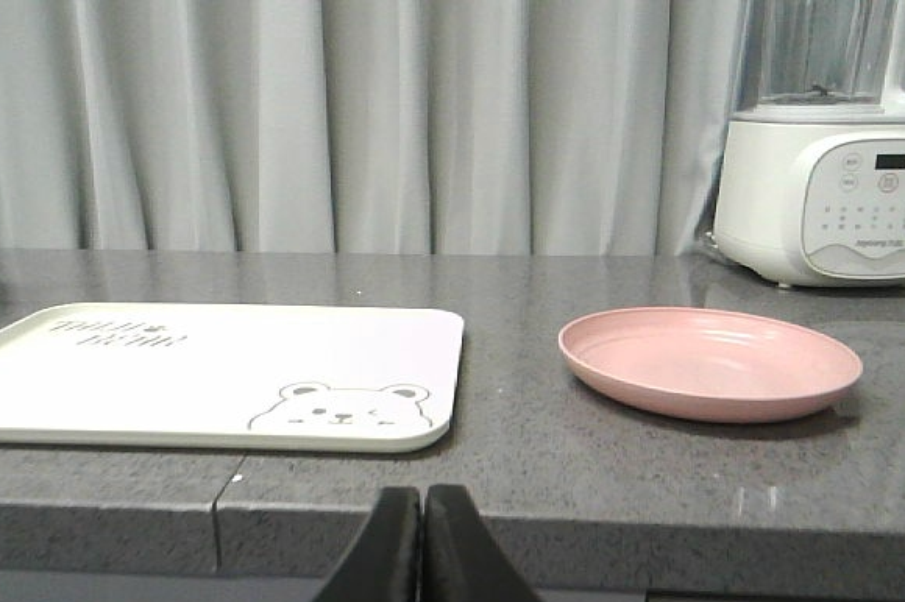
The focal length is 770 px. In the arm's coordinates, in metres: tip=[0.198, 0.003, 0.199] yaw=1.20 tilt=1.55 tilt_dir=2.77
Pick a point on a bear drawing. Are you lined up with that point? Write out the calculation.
Bear drawing: pixel (311, 404)
Where the gripper would land if lowered vertically: below the picture
Error right in the picture ≈ -0.068 m
Error up in the picture ≈ 0.360 m
Picture right, in the arm's axes = (cos(yaw), sin(yaw)) = (cos(1.20), sin(1.20)) = (0.362, 0.932)
Picture up, in the arm's axes = (-sin(yaw), cos(yaw)) = (-0.932, 0.362)
Move = error right · picture right + error up · picture up = -0.068 · (0.362, 0.932) + 0.360 · (-0.932, 0.362) = (-0.360, 0.067) m
Goal = tip + move = (0.198, 0.003) + (-0.360, 0.067) = (-0.162, 0.070) m
Distance to move = √((-0.360)² + 0.067²) = 0.366 m
Lined up (within 0.02 m)? 0.366 ≥ 0.02, so no
